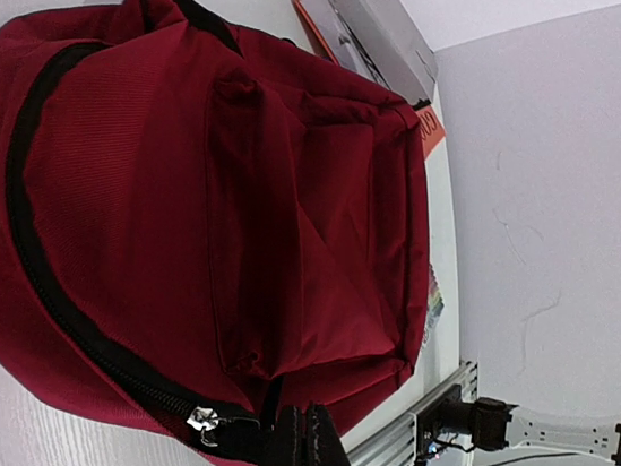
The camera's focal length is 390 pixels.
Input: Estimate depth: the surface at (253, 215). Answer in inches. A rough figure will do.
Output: about 11in
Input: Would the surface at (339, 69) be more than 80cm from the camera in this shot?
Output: no
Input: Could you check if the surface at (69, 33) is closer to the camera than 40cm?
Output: yes
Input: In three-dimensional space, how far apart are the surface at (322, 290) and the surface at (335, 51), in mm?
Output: about 328mm
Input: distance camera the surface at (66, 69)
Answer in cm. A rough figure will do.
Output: about 15cm
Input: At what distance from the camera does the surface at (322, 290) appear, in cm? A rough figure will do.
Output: about 26cm
